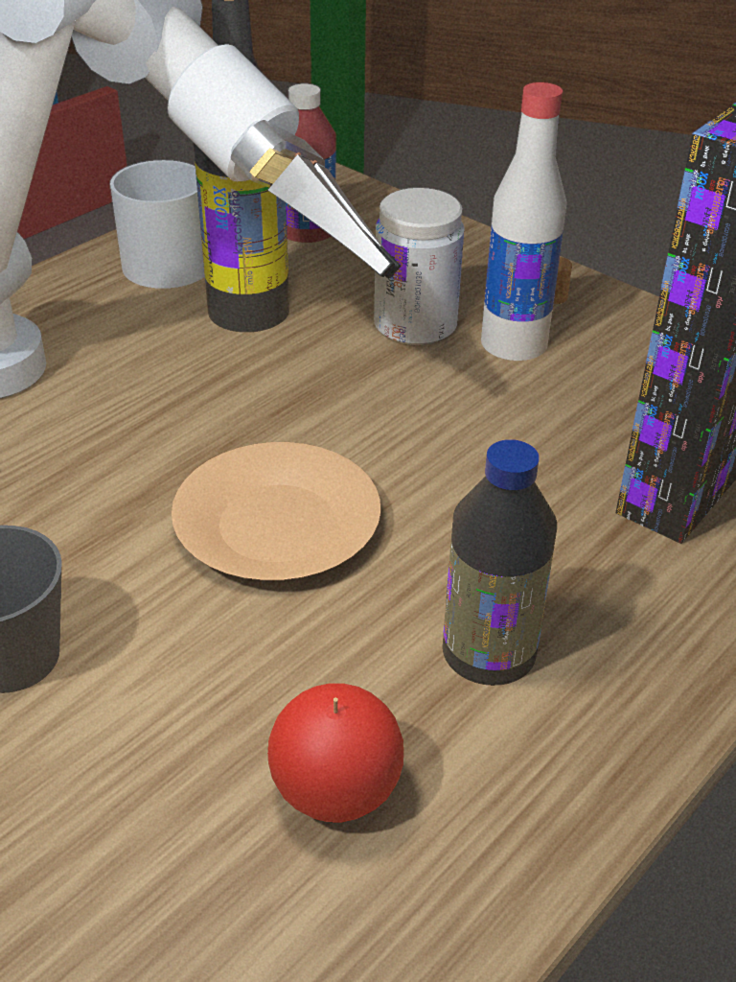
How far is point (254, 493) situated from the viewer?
881 mm

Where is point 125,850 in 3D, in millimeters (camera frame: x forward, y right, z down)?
(653, -136, 201)

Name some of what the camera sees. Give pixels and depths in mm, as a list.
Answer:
- jar (425, 268): 988 mm

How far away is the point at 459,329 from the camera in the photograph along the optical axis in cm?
106.7

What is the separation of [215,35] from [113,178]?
224mm

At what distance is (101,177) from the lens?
3.196 m

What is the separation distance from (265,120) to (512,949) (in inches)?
21.42

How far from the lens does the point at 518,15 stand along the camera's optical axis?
3.601 m

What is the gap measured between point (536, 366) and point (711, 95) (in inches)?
115.49

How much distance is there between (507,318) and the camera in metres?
1.005

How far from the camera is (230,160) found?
0.814 m

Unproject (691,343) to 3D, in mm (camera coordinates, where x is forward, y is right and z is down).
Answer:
(757, 210, -96)

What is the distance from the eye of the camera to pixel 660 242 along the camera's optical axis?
10.302ft

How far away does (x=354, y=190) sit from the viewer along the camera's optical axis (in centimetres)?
127.8

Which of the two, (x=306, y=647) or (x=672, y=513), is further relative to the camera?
(x=672, y=513)

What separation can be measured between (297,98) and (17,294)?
1.062ft

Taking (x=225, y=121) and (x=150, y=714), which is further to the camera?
(x=225, y=121)

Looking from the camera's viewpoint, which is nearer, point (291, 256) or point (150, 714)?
point (150, 714)
